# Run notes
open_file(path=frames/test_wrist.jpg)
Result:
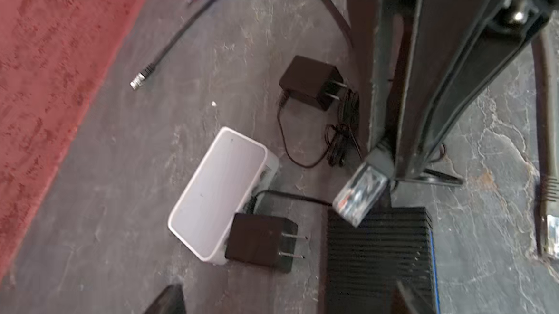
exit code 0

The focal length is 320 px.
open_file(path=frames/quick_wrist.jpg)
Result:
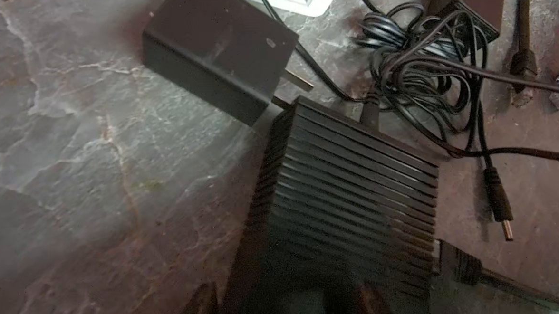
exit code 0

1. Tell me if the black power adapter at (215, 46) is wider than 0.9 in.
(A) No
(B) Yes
B
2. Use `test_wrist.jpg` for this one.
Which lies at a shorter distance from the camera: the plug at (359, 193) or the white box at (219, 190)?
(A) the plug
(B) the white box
A
